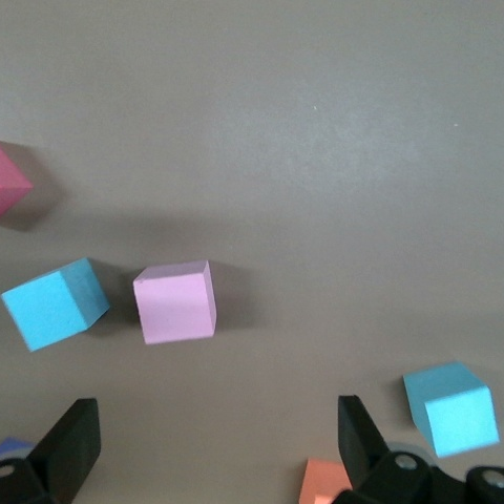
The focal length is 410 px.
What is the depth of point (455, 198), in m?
0.399
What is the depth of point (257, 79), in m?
0.380
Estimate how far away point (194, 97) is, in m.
0.384
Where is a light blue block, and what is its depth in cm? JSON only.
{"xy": [449, 399], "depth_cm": 37.6}
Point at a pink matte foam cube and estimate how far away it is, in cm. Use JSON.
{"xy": [174, 293], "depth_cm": 35.9}
